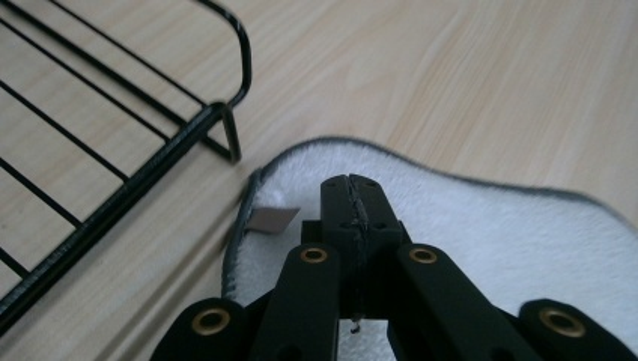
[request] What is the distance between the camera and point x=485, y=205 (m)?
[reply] 0.142 m.
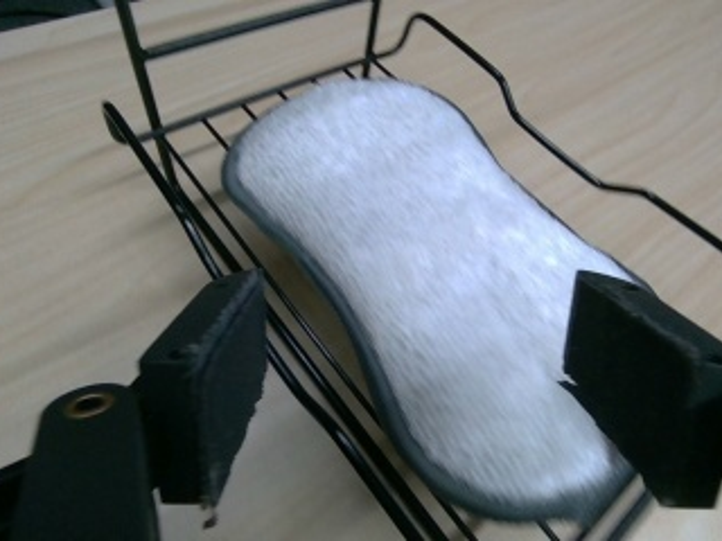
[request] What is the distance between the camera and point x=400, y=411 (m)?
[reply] 0.128 m.
